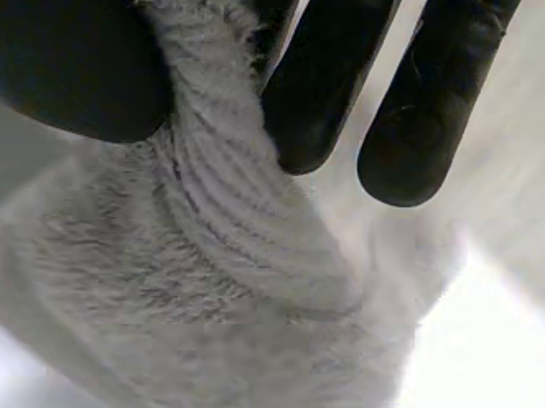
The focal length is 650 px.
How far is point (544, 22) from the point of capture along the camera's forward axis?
22.51 inches

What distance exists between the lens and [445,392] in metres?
0.512

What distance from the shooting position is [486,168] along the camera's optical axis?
2.003ft

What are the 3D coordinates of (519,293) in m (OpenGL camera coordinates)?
(0.220, -0.080, -0.612)

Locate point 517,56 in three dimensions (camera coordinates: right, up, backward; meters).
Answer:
(0.211, 0.128, -0.585)

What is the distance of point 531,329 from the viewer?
61.1 centimetres

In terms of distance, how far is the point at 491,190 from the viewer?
2.004 ft

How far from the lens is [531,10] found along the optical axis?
57.5cm

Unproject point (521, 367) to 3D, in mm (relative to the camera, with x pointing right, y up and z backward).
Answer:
(212, -141, -588)

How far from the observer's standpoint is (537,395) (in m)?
0.571

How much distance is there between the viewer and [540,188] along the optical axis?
1.940 feet

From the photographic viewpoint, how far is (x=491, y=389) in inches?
21.44
